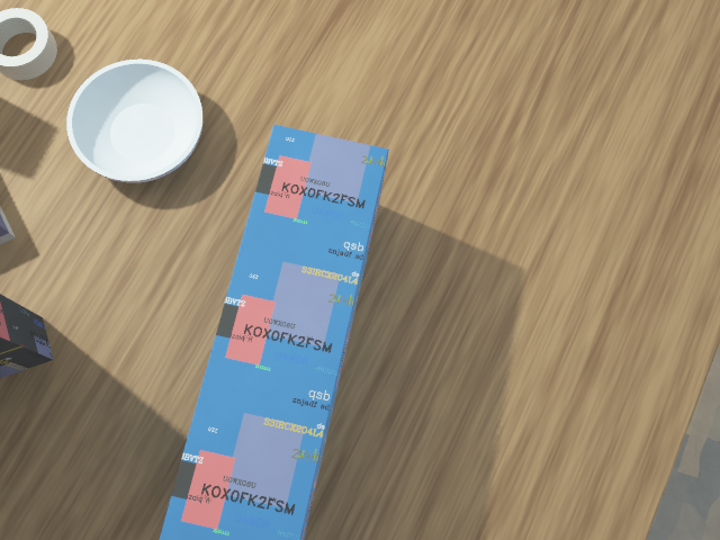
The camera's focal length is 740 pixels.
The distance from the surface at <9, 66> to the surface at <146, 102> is 4 in.
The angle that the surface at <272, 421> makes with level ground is 0 deg.
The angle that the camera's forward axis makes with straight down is 16 deg.
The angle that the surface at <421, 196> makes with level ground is 0 deg.
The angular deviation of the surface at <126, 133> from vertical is 90 deg.
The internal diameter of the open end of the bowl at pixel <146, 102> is 3 in.
